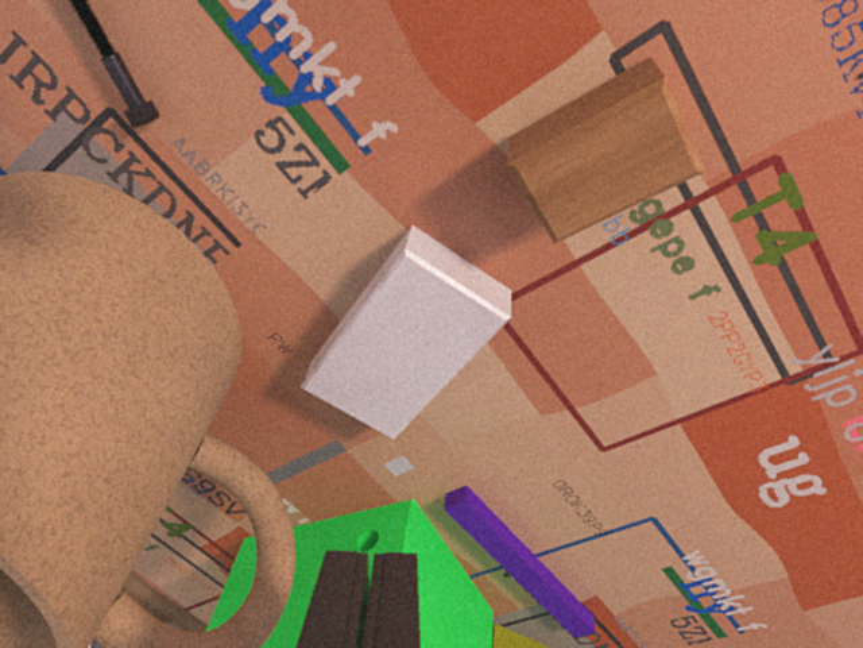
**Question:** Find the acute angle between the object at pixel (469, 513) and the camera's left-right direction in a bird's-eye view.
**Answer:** 53 deg

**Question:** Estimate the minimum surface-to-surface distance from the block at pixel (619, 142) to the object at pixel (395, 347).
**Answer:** 2.2 cm

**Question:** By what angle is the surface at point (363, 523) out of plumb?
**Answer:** 0 deg

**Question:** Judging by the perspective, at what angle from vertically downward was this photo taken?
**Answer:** 36 deg

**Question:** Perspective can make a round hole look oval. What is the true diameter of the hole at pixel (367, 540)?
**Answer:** 0.8 cm

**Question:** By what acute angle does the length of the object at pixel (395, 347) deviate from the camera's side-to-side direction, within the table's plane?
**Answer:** 56 deg

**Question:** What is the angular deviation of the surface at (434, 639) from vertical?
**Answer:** 0 deg

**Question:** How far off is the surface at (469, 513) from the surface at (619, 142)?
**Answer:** 12.3 cm

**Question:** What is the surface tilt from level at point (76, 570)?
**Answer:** 90 deg

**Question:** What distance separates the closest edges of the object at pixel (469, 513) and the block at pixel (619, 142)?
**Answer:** 9.4 cm

